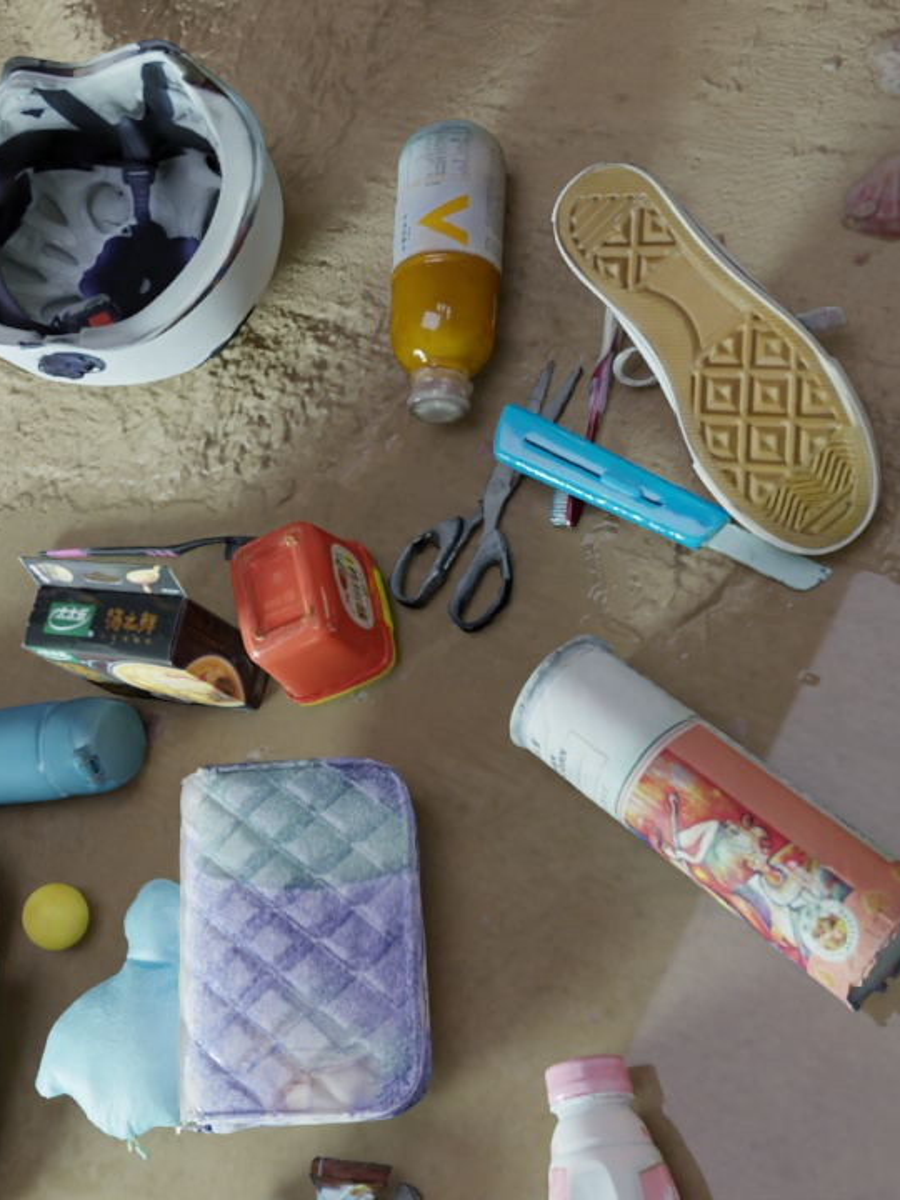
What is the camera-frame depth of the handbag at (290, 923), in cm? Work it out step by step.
Opposite edges: (304, 759), (304, 1125)
True size across the view: about 19.8 cm
Size in the image = 1125 - 759 = 366 px
Focal length: about 1530 px
Distance = focal length * true size / size in the image = 1530 * 19.8 / 366 = 82.8 cm
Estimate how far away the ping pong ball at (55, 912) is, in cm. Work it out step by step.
Opposite edges: (21, 917), (90, 917)
True size across the view: about 4.2 cm
Size in the image = 90 - 21 = 69 px
Distance = focal length * true size / size in the image = 1530 * 4.2 / 69 = 93.1 cm
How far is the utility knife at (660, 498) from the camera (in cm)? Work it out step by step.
Opposite edges: (495, 426), (814, 587)
True size across the view: about 19.6 cm
Size in the image = sqrt((814 - 495)^2 + (587 - 426)^2) = 357 px
Distance = focal length * true size / size in the image = 1530 * 19.6 / 357 = 84.0 cm
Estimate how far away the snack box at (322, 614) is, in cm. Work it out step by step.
Opposite edges: (284, 525), (341, 695)
True size across the view: about 10.5 cm
Size in the image = sqrt((341 - 284)^2 + (695 - 525)^2) = 179 px
Distance = focal length * true size / size in the image = 1530 * 10.5 / 179 = 89.7 cm
